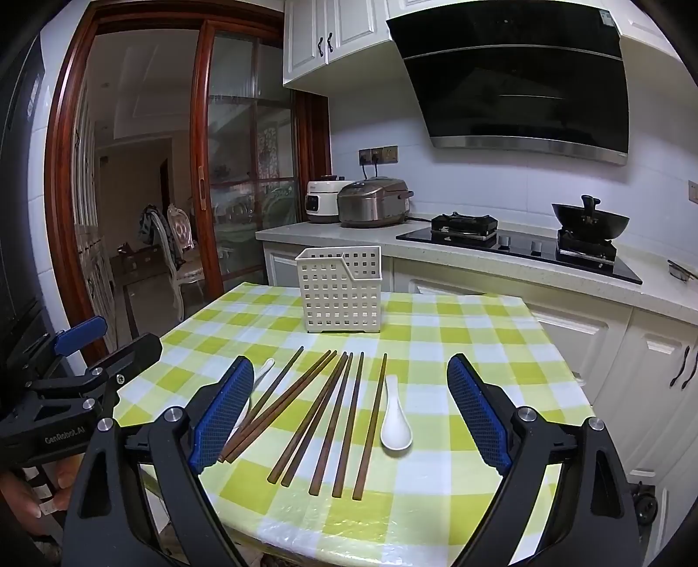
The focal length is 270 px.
The true width of the white basket is 14.1cm.
Of the white basket and the brown wooden chopstick at [338, 489], the one in front from the camera's view is the brown wooden chopstick.
The range from the camera to the broad white spoon at [396, 434] is 26.2cm.
